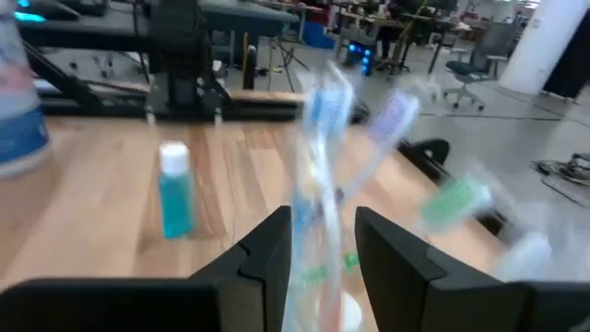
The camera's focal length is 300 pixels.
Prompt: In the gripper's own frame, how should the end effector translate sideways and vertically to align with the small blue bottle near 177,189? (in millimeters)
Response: left by 114, then down by 56

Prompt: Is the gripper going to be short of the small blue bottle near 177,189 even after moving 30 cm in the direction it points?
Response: Nope.

